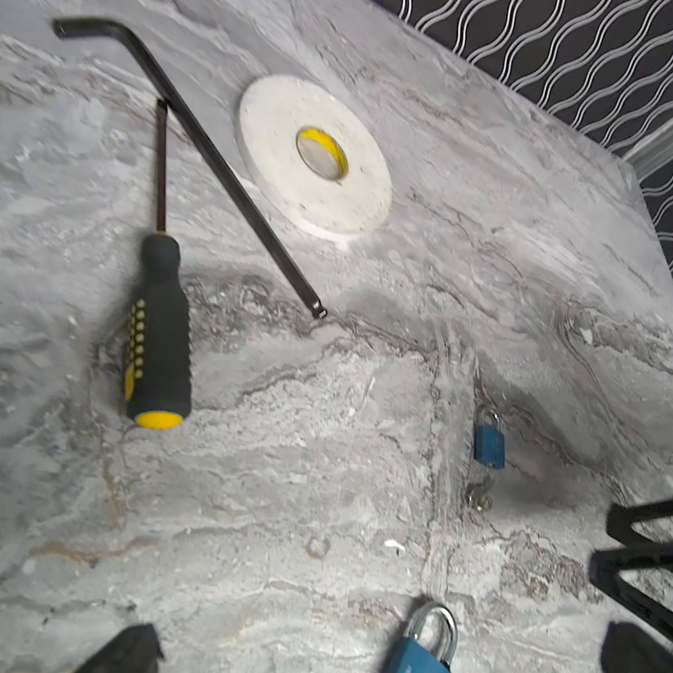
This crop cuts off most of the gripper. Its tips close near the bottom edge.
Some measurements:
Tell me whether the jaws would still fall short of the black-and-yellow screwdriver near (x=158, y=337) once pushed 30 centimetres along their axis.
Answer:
no
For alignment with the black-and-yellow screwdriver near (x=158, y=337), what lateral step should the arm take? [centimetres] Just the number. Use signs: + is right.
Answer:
-9.8
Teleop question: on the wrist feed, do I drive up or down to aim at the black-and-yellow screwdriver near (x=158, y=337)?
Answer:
up
